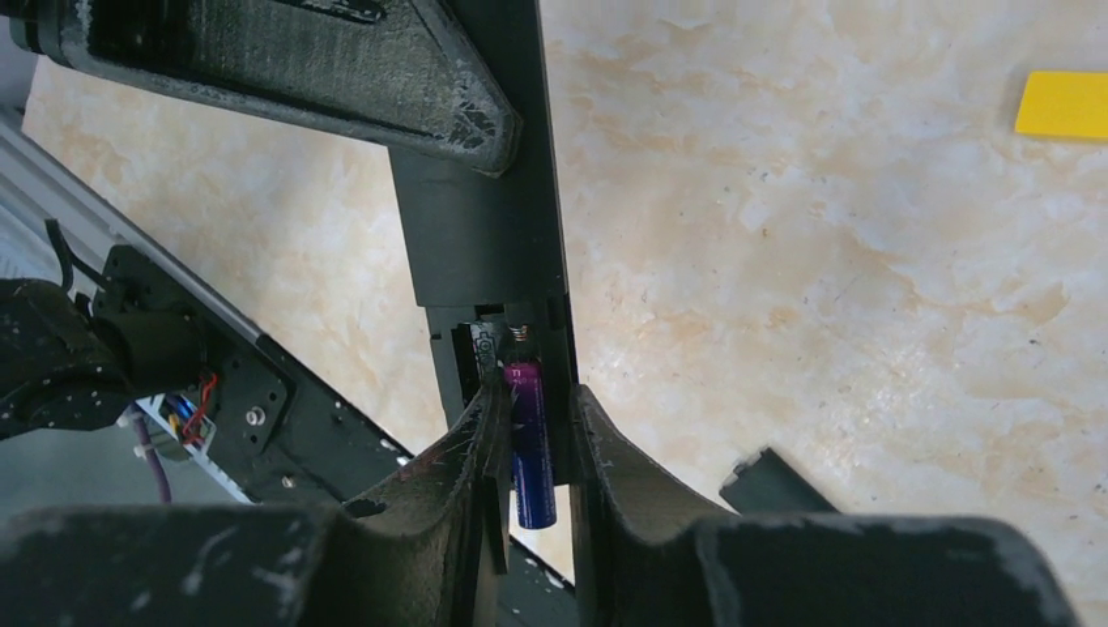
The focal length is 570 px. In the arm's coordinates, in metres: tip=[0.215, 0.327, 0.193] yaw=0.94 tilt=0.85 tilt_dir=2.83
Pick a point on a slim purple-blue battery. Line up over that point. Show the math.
Slim purple-blue battery: pixel (532, 470)
Where the gripper would land: (539, 395)
Offset right in the picture ≈ 0.002 m
Offset up in the picture ≈ -0.017 m
Picture right, in the arm's axes = (cos(yaw), sin(yaw)) = (cos(0.94), sin(0.94)) = (0.590, 0.808)
Picture up, in the arm's axes = (-sin(yaw), cos(yaw)) = (-0.808, 0.590)
Move = offset right · picture right + offset up · picture up = 0.002 · (0.590, 0.808) + (-0.017) · (-0.808, 0.590) = (0.015, -0.008) m
Goal = tip + move = (0.215, 0.327) + (0.015, -0.008) = (0.230, 0.319) m
Distance to move = √(0.015² + (-0.008)²) = 0.017 m
Lined up before moving (within 0.02 m)? 0.017 < 0.02, so yes
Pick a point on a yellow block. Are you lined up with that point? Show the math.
Yellow block: pixel (1064, 107)
Where the gripper would land: (539, 395)
Offset right in the picture ≈ 0.176 m
Offset up in the picture ≈ 0.102 m
Picture right, in the arm's axes = (cos(yaw), sin(yaw)) = (cos(0.94), sin(0.94)) = (0.590, 0.808)
Picture up, in the arm's axes = (-sin(yaw), cos(yaw)) = (-0.808, 0.590)
Move = offset right · picture right + offset up · picture up = 0.176 · (0.590, 0.808) + 0.102 · (-0.808, 0.590) = (0.021, 0.202) m
Goal = tip + move = (0.215, 0.327) + (0.021, 0.202) = (0.236, 0.529) m
Distance to move = √(0.021² + 0.202²) = 0.203 m
Lined up (within 0.02 m)? 0.203 ≥ 0.02, so no
